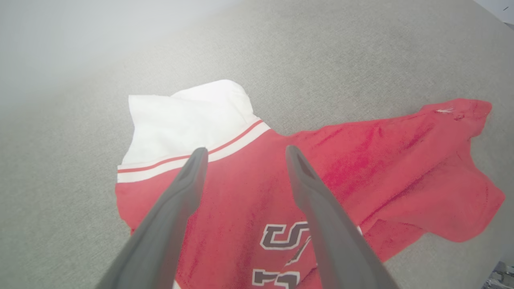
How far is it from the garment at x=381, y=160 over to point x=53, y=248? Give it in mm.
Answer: 343 mm
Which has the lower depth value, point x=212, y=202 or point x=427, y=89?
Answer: Point x=212, y=202
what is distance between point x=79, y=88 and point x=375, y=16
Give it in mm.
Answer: 465 mm
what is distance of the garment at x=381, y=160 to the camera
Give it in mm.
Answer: 203 mm
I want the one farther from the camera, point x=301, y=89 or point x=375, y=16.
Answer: Point x=375, y=16
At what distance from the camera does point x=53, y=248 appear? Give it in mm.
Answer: 181 mm
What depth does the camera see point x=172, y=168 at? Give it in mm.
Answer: 194 mm
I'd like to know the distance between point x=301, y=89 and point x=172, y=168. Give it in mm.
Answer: 177 mm
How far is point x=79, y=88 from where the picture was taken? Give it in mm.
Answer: 268 mm
